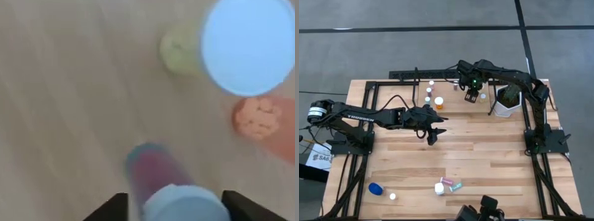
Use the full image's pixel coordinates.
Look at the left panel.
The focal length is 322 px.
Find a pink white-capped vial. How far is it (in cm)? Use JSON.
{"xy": [169, 209], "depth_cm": 9.1}
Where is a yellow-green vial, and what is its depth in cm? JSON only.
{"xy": [249, 39], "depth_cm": 7.9}
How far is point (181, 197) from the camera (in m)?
0.09
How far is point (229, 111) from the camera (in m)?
0.15
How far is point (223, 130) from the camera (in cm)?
15.2
